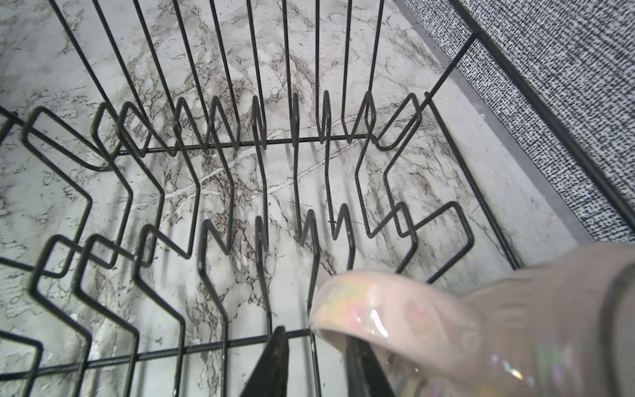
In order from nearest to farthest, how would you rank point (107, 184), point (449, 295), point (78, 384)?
point (449, 295)
point (78, 384)
point (107, 184)

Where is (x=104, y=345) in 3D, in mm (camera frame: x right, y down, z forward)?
(-139, 90, 163)

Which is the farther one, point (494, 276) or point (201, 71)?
point (201, 71)

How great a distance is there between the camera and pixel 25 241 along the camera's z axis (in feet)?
0.625

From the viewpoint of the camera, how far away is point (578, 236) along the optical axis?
0.782 ft

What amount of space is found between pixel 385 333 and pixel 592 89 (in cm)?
33.3

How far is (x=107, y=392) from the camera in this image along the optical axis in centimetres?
15.2

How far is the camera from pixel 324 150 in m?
0.254

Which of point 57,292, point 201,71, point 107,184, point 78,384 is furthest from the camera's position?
point 201,71

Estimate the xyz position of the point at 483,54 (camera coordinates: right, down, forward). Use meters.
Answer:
(0.227, -0.185, 0.342)

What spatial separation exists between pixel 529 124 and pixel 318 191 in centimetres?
27.2

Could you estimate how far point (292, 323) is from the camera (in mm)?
178

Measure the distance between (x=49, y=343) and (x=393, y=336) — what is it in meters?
0.221

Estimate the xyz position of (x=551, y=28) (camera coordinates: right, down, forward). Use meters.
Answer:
(0.252, -0.172, 0.269)

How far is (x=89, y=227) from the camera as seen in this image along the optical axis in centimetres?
19.9

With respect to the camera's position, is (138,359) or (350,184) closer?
(138,359)

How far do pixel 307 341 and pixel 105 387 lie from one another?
0.411 ft

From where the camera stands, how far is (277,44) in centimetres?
34.0

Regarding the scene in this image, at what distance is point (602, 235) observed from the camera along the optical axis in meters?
0.248

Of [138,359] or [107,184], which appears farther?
[107,184]

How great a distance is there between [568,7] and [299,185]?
1.054ft

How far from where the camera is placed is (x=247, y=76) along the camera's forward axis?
0.302 m

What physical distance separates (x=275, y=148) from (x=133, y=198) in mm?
130
